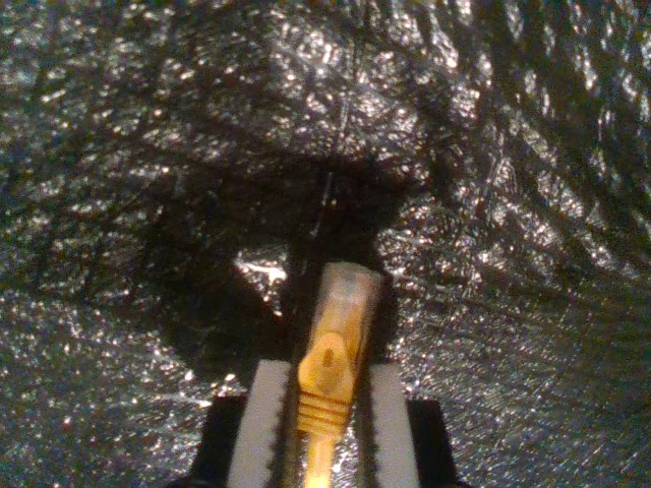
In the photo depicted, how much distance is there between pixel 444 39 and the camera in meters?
0.122

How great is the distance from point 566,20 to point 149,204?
0.092 metres

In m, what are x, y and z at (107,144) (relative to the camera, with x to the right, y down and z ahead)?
(-0.042, -0.018, 0.117)

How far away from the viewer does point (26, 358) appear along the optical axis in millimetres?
130

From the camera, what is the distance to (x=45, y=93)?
11.1 cm

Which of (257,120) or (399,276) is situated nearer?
(257,120)

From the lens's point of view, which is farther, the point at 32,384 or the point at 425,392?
the point at 425,392

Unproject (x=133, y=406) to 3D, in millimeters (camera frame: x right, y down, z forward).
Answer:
(-44, 37, 139)

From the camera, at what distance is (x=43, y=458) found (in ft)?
0.456

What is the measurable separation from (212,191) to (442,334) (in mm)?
65

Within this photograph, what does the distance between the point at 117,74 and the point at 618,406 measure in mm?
150

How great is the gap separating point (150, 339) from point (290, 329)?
0.100ft

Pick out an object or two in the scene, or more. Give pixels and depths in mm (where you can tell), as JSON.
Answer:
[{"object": "black mat", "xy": [510, 202], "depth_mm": 139}, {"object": "cable", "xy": [331, 346]}]

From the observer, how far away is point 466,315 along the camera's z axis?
149 mm

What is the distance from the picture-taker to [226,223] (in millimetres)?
128

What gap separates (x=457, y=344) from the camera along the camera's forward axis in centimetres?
15.2

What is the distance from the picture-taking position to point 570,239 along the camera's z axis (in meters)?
0.147
